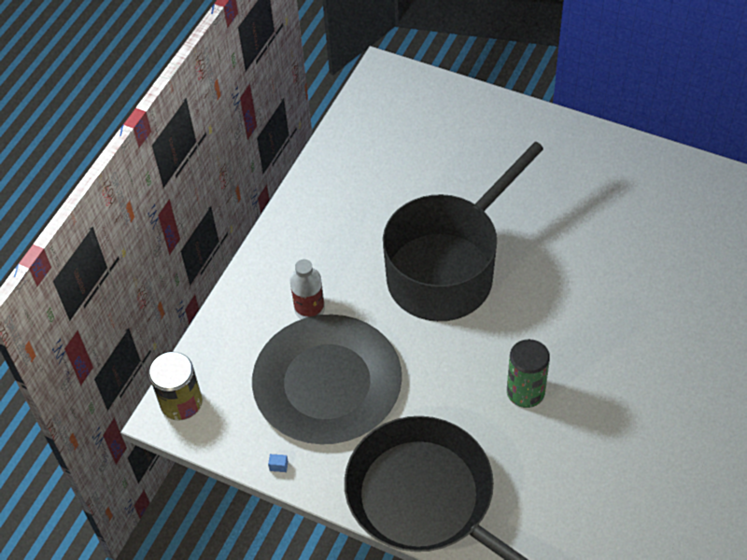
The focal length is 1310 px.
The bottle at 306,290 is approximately 0.05 m in width.
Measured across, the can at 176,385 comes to 0.07 m.
